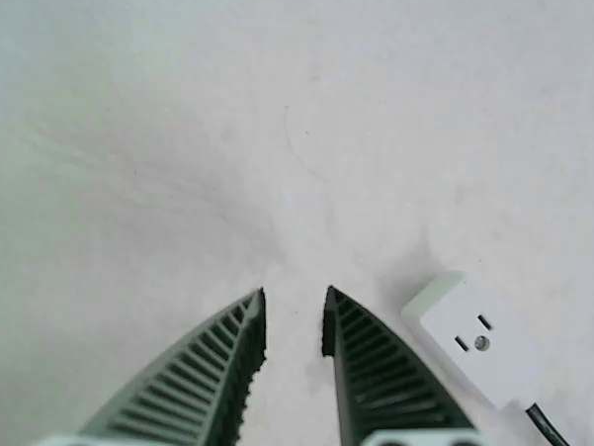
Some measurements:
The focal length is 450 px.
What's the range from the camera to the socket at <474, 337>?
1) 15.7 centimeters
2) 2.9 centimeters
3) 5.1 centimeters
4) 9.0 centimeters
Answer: 1) 15.7 centimeters
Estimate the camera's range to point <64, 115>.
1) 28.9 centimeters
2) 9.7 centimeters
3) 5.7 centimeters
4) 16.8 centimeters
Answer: 4) 16.8 centimeters
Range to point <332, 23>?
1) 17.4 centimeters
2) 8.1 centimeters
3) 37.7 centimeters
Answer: 1) 17.4 centimeters
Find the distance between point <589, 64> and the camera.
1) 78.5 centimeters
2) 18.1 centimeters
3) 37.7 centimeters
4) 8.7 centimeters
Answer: 2) 18.1 centimeters
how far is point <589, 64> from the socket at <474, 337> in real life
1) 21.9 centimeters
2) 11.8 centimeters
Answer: 2) 11.8 centimeters
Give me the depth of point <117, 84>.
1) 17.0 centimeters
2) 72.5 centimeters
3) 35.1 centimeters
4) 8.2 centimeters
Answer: 1) 17.0 centimeters
